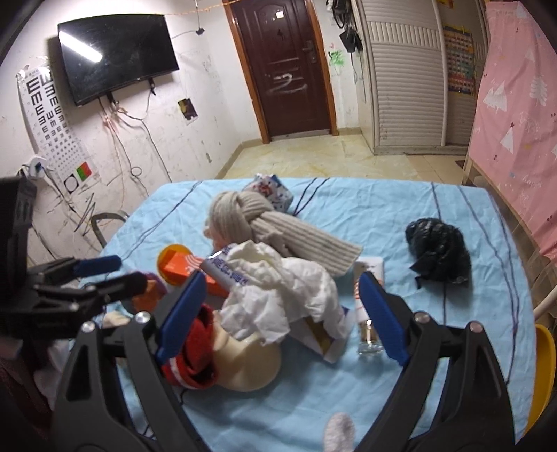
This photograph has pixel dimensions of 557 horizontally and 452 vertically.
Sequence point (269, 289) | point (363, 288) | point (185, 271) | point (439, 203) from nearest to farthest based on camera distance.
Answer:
point (363, 288) → point (269, 289) → point (185, 271) → point (439, 203)

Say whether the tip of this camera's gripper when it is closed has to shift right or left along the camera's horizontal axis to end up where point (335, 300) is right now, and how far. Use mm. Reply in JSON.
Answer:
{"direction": "right", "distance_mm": 33}

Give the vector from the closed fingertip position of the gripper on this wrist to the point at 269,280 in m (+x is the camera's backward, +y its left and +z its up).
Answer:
(0.003, 0.008, 0.000)

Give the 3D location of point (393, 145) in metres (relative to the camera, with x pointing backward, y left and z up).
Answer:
(-1.702, -1.030, 0.684)

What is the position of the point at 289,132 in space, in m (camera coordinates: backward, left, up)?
(-2.436, -0.089, 1.048)

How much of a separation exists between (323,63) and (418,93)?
3.387ft

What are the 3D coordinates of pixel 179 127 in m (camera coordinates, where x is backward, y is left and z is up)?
(-1.415, 0.797, 0.715)

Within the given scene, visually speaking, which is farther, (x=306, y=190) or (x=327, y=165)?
(x=327, y=165)

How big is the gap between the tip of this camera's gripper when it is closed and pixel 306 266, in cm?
1.6

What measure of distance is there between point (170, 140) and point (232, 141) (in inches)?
43.59

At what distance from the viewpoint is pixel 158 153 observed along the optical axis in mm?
1219

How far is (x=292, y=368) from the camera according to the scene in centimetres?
12.3

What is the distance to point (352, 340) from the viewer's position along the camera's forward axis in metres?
0.129

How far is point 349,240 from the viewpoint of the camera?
200 millimetres

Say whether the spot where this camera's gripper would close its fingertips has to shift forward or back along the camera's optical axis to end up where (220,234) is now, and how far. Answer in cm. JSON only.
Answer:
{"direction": "forward", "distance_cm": 5.1}

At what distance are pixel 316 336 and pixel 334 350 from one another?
1.8 centimetres

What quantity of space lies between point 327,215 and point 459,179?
5.928ft

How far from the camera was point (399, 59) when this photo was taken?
3.815ft

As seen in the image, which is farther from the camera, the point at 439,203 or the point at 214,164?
the point at 214,164

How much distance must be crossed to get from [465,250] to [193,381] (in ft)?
0.702

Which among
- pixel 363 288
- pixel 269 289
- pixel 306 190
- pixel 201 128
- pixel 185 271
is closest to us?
pixel 363 288

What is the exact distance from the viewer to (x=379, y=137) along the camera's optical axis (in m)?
1.690

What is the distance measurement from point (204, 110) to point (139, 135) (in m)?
0.925

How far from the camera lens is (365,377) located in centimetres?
10.6

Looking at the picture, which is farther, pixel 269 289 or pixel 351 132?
pixel 351 132

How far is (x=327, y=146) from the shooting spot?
6.974 feet

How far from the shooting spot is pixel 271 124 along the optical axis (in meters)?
2.395
